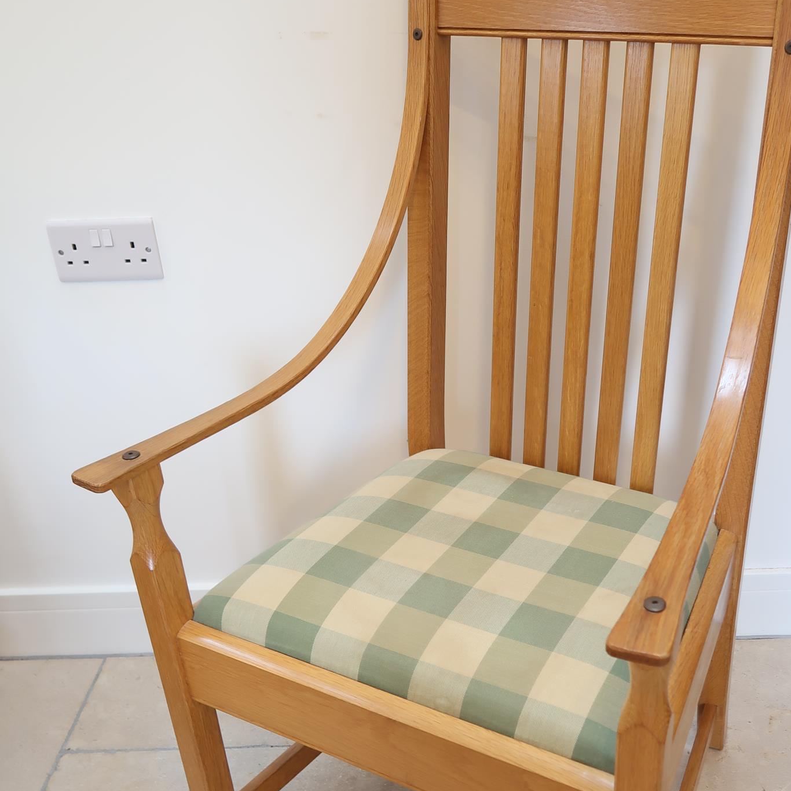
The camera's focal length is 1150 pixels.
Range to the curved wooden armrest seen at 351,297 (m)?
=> 1.27 meters
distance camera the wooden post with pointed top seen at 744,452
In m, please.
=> 1.26 meters
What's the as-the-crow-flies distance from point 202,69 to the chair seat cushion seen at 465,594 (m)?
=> 0.70 meters
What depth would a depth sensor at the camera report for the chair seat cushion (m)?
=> 1.11 meters
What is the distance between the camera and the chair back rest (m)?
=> 1.17 meters
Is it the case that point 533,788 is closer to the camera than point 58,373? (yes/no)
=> yes
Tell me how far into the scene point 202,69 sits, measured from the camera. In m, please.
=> 1.34 meters
